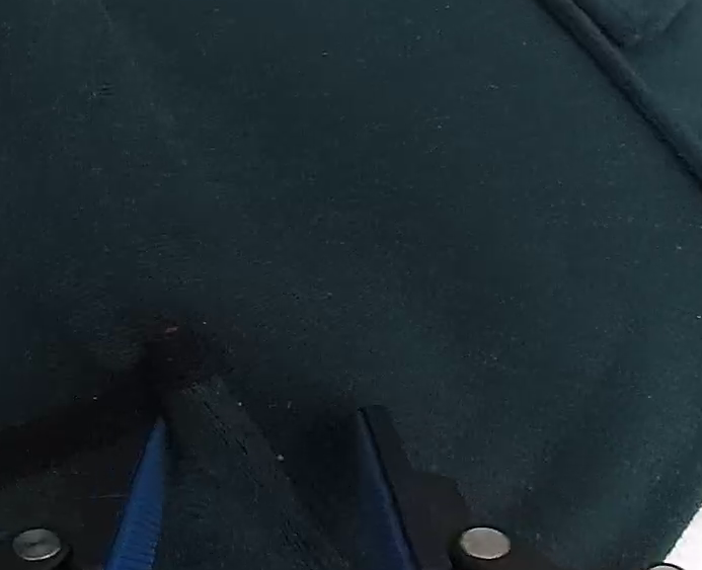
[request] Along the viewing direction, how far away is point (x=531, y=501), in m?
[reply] Around 0.19 meters.
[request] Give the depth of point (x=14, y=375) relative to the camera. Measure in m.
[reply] 0.15 meters, roughly.
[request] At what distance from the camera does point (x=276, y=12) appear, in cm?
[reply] It's roughly 21 centimeters from the lens.
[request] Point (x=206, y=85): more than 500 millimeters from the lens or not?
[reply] nope
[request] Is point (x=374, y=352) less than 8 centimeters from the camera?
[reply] nope
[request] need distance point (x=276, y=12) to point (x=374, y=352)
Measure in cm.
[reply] Around 13 centimeters.
